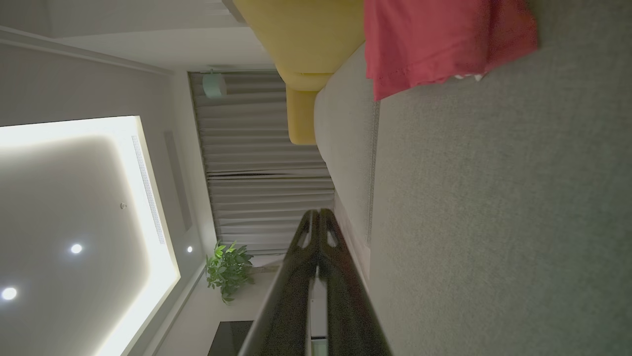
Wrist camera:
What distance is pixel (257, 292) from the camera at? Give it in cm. 341 cm
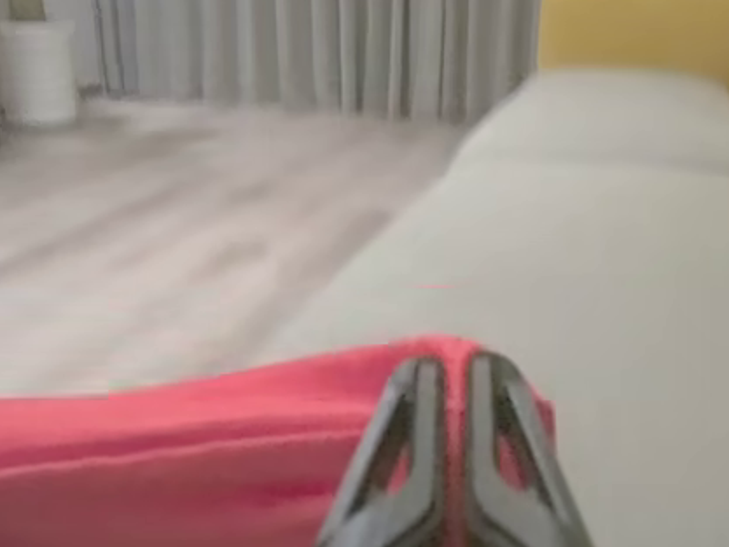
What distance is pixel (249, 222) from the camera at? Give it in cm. 218 cm
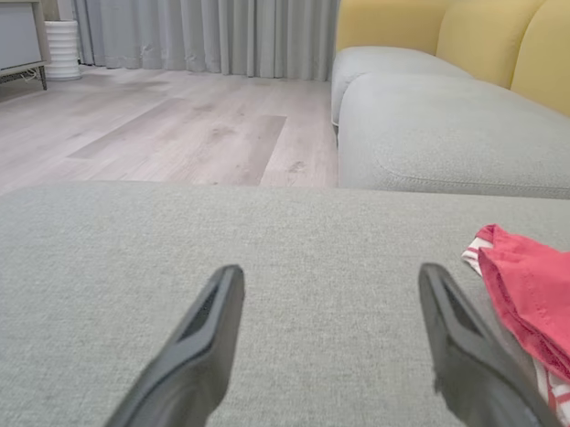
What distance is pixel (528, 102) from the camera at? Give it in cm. 114 cm
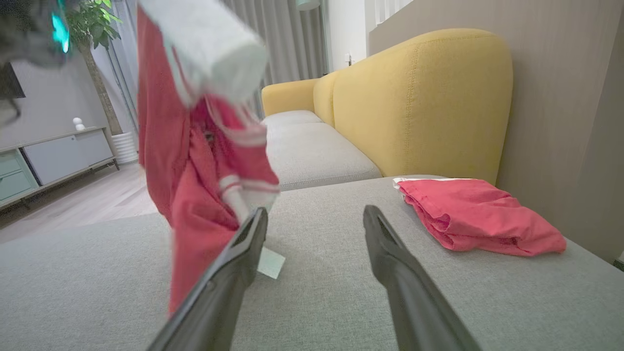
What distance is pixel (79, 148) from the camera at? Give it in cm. 216 cm
